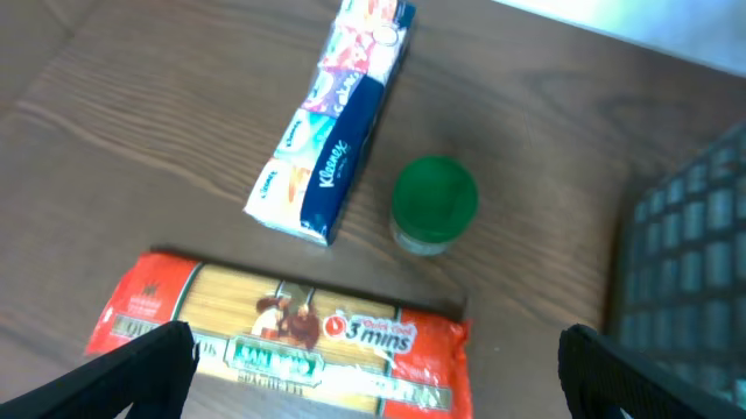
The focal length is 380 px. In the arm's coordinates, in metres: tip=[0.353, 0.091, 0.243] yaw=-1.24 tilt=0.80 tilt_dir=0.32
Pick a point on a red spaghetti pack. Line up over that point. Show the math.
Red spaghetti pack: at (361, 354)
Going straight down, the gripper lands at: (368, 343)
Error right in the picture ≈ -0.005 m
Error up in the picture ≈ -0.009 m
Picture right, in the arm's axes = (cos(yaw), sin(yaw)) = (cos(-1.24), sin(-1.24)) = (0.325, -0.946)
Picture up, in the arm's axes = (-sin(yaw), cos(yaw)) = (0.946, 0.325)
Move = error right · picture right + error up · picture up = -0.005 · (0.325, -0.946) + (-0.009) · (0.946, 0.325) = (-0.010, 0.002) m
Target = tip + move = (0.353, 0.091) + (-0.010, 0.002) = (0.343, 0.093) m
Distance to move = √((-0.010)² + 0.002²) = 0.010 m
Lined up before moving (within 0.02 m)? 0.010 < 0.02, so yes
